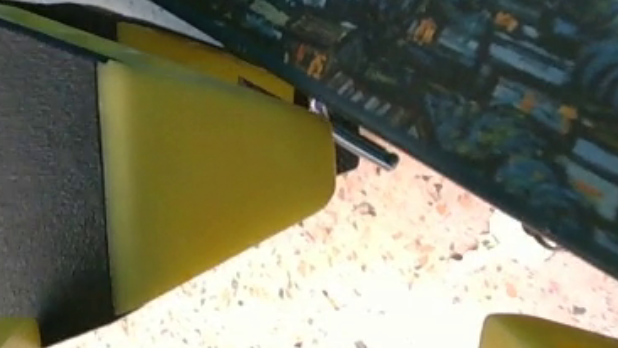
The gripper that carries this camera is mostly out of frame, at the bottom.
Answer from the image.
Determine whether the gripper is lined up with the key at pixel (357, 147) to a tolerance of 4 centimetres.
yes

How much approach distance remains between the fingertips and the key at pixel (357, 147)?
5.7 centimetres

